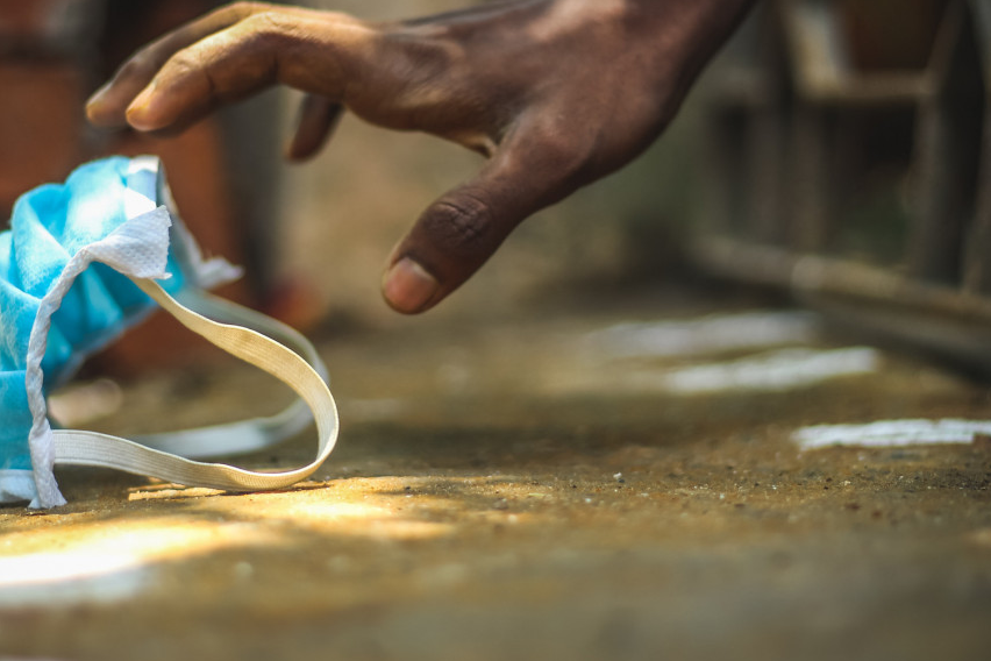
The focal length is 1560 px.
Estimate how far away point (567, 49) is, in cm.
48.1
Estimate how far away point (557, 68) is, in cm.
47.8
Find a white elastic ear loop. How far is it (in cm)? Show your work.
Position in the image: (208, 471)
Endpoints: (57, 461), (322, 379)
Apparent size = √((322 - 57)² + (461 - 379)²) = 277 px
True size ≈ 7.6 cm
Depth = focal length · true size / apparent size = 1560 · 7.6 / 277 = 42.8 cm
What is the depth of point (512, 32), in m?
0.485
